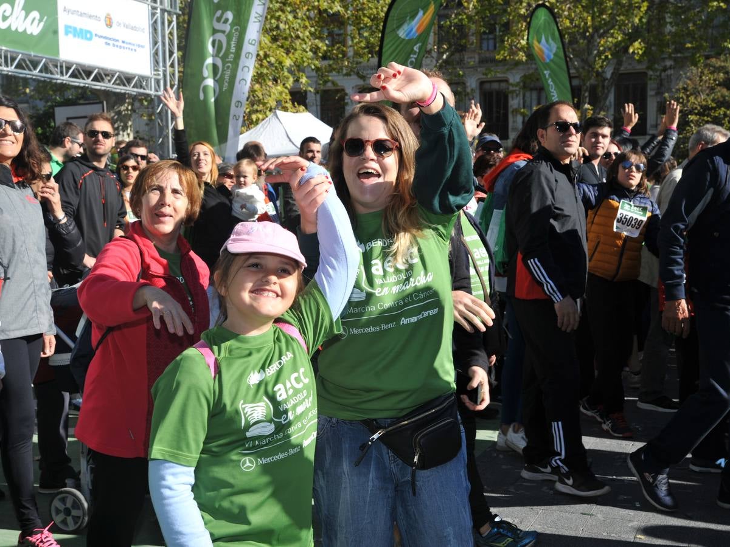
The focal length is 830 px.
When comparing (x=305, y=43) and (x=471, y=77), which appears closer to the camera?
(x=305, y=43)

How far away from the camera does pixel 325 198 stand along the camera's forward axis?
2.38m

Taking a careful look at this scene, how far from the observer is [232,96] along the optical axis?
28.6ft

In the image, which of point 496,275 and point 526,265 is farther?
point 496,275

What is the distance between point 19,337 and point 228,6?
231 inches

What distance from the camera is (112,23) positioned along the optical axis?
44.1ft

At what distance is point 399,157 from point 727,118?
2542 centimetres

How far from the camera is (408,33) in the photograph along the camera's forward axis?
8520 mm

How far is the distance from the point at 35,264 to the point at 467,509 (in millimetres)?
2597

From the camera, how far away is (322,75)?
1104 inches

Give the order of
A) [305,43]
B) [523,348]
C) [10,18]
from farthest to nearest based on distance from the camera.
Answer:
[305,43]
[10,18]
[523,348]

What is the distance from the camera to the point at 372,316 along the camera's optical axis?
2.49 metres

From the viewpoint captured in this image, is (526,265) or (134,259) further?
(526,265)

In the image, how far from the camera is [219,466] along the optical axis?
2.11 metres

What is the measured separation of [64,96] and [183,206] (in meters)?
29.6

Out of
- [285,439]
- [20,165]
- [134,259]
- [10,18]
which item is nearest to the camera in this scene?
[285,439]

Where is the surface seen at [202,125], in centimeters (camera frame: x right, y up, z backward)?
(-169, 154, -866)

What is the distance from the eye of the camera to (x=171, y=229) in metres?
3.27

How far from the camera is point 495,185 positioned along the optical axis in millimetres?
5181

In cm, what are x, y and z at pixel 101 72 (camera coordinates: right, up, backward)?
(-432, 330, -1370)

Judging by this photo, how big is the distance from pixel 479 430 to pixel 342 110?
39.5 metres

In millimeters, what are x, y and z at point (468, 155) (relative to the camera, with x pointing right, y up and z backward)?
(310, 352, -2482)

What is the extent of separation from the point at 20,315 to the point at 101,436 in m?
1.11
